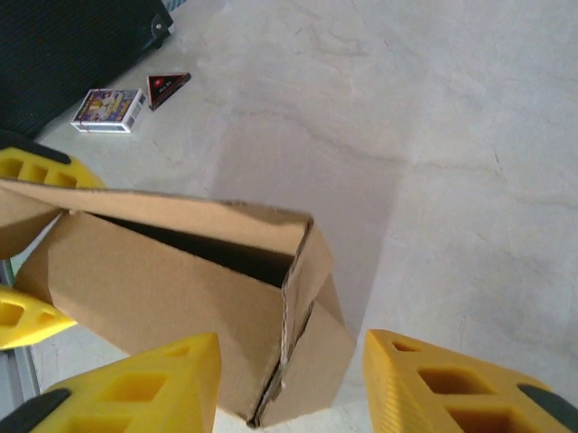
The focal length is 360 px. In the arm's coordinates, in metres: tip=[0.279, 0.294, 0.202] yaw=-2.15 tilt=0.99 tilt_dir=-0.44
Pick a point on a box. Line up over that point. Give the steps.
Box: pixel (149, 270)
Spot straight below the gripper: (348, 392)
Offset right in the picture ~ -0.069 m
Offset up in the picture ~ 0.041 m
Picture right, in the arm's axes = (cos(yaw), sin(yaw)) = (cos(-2.15), sin(-2.15)) = (-0.547, -0.837)
Picture up, in the arm's axes = (-sin(yaw), cos(yaw)) = (0.837, -0.547)
Move = offset right * picture right + offset up * picture up = -0.069 * (-0.547, -0.837) + 0.041 * (0.837, -0.547) = (0.072, 0.035) m
Target = tip + move = (0.279, 0.294) + (0.072, 0.035) = (0.351, 0.329) m
Distance to move = sqrt(0.072**2 + 0.035**2) = 0.080 m
Lined up before moving (within 0.02 m)? 0.080 >= 0.02, so no
